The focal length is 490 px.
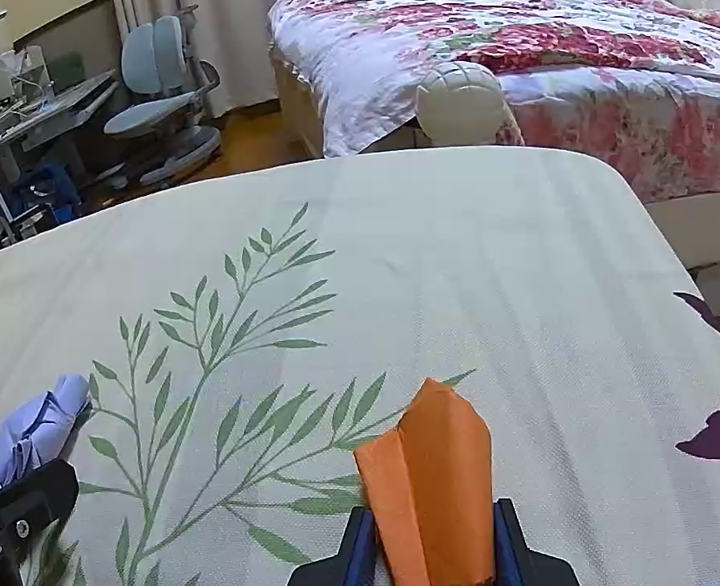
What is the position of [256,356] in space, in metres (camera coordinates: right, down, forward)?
(-0.038, 0.022, 0.178)

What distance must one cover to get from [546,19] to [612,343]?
30.67 inches

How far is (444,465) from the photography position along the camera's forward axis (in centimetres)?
10.4

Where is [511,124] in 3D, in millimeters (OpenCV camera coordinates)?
(157, -191, 506)

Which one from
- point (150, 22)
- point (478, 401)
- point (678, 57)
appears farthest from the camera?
point (150, 22)

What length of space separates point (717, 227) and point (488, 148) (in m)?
0.706

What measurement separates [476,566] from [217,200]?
0.263 m

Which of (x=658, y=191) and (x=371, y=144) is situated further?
(x=658, y=191)

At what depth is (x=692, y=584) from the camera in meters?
0.088

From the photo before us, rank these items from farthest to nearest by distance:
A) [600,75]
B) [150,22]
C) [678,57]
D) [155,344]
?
[150,22], [678,57], [600,75], [155,344]

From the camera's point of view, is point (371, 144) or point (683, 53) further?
point (683, 53)

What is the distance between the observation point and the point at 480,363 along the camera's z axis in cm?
15.8

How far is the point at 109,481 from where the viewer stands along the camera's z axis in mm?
144

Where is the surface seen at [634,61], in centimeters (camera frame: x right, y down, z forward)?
(36.0, -35.0, 56.4)

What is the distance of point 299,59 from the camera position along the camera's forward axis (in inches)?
39.25

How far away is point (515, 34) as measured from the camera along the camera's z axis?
0.583 metres

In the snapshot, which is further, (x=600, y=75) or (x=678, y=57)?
(x=678, y=57)

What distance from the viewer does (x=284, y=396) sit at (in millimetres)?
160

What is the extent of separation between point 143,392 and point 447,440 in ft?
0.406

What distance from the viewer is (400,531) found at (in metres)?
0.098

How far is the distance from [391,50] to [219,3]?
2.260 meters

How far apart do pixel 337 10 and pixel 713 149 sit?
37.82 inches

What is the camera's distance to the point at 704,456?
11.7 centimetres
